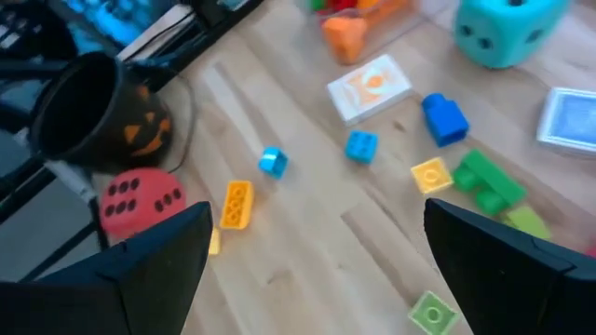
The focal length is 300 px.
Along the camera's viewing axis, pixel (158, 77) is 22 inches out.
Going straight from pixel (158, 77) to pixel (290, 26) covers 10 inches.
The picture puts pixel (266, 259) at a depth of 15 inches.
